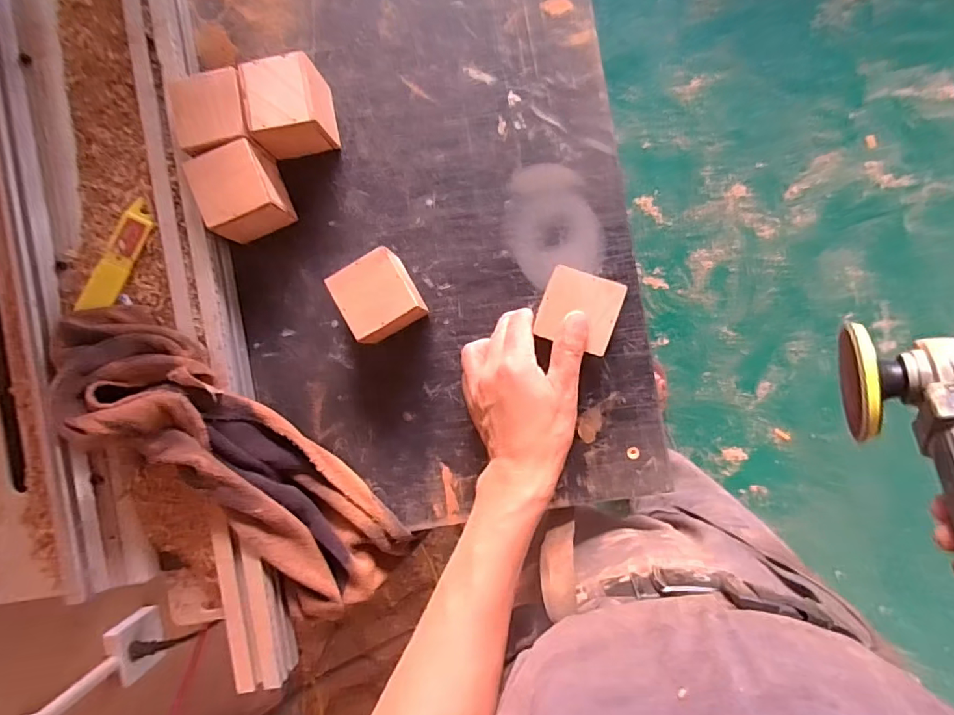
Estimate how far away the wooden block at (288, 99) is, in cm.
45.6
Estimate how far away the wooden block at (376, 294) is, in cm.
45.1
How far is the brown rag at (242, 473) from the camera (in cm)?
44.8
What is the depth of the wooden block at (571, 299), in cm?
41.2
